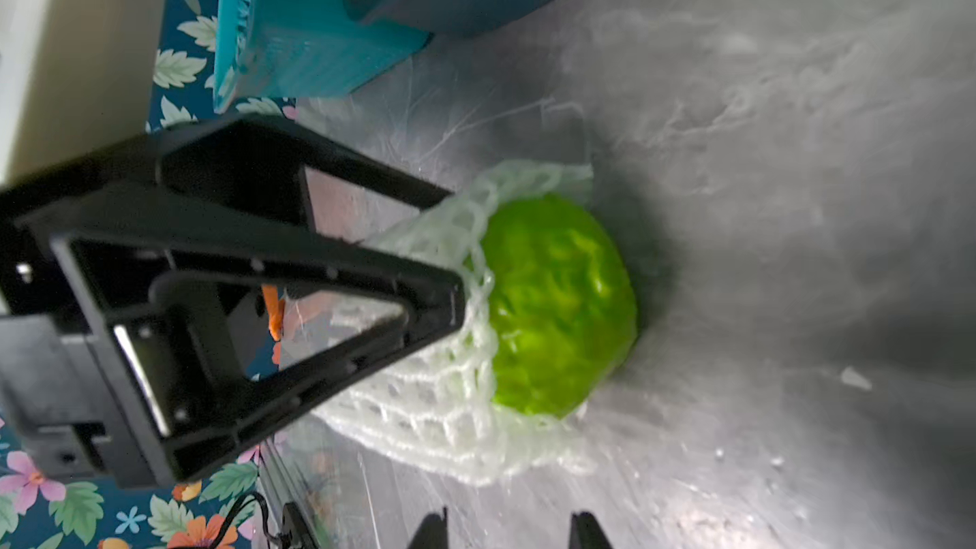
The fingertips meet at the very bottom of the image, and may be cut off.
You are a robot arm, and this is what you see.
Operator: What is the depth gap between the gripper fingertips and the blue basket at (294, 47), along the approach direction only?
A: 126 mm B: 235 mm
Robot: B
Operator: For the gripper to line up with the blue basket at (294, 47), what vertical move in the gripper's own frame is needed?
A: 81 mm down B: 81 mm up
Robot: B
